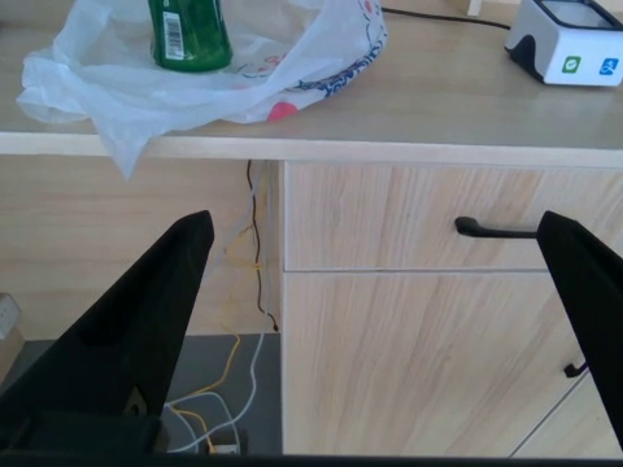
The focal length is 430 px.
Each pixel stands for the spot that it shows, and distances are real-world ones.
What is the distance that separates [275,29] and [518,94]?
262 mm

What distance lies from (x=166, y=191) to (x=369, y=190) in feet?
2.09

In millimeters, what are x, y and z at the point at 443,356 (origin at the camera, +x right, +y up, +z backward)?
(172, -160, -537)

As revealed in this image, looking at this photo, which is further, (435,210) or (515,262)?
(515,262)

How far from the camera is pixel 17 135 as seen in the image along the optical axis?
0.32 m

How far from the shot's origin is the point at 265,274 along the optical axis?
104.3 centimetres

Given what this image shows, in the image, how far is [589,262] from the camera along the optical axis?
101mm

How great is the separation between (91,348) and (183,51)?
1.069ft

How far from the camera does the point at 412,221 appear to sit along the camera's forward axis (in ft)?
1.25

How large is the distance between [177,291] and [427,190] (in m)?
0.29

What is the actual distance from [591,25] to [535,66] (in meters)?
0.07

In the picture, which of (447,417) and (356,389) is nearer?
(356,389)

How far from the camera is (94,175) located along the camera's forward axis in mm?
866

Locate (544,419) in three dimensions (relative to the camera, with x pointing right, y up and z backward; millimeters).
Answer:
(402, -322, -692)

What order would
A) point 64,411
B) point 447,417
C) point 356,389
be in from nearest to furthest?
point 64,411 < point 356,389 < point 447,417

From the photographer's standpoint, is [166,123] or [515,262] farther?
[515,262]

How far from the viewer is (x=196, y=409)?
1.08 meters

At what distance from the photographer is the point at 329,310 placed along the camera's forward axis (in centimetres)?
46.2

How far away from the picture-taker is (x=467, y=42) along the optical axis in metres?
0.52

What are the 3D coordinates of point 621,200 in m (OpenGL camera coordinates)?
(0.292, 0.031, -0.375)

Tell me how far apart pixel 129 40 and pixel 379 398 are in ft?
1.73

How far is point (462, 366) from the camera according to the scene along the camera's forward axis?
1.827 feet

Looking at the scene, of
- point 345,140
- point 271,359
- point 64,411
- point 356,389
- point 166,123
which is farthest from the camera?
point 271,359
